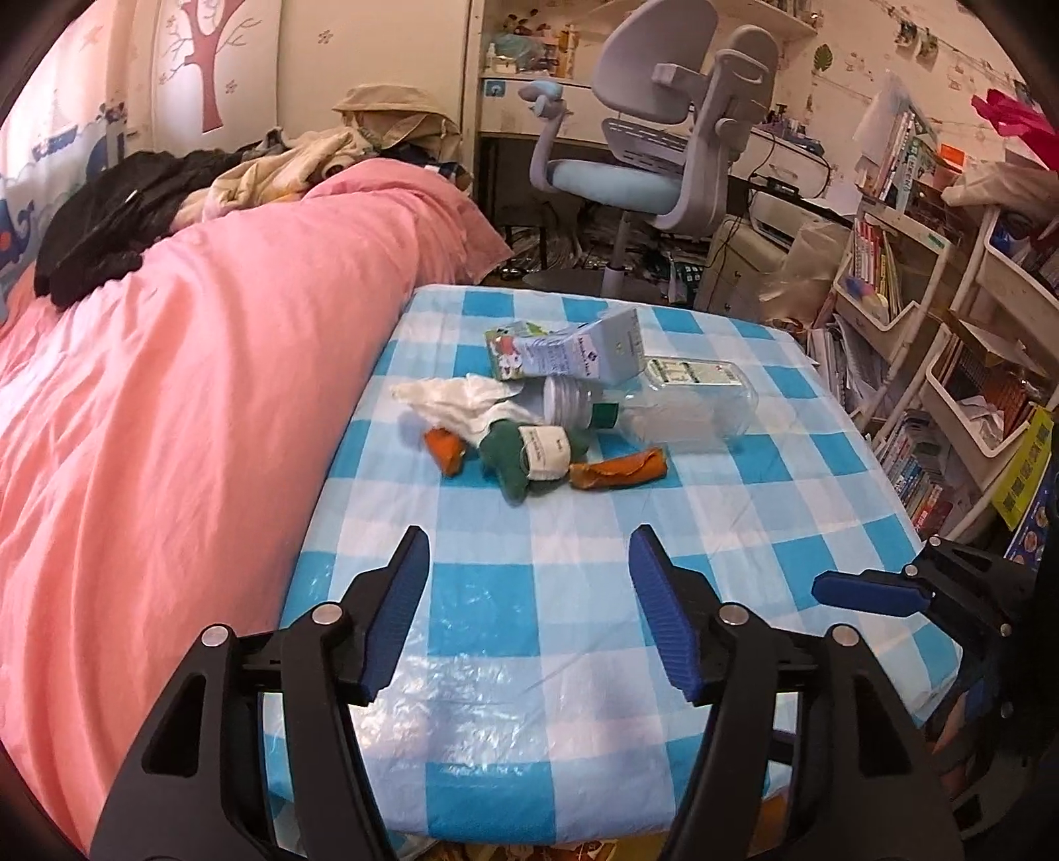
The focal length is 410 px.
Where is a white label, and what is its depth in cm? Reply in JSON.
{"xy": [529, 454], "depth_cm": 25.1}
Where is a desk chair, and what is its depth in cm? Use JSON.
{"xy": [660, 139], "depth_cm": 60.9}
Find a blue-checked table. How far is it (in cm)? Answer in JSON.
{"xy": [529, 596], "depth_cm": 20.8}
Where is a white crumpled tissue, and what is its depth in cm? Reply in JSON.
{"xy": [450, 397], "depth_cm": 29.0}
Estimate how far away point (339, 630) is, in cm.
6.8
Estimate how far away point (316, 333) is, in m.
0.30
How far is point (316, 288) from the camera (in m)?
0.34
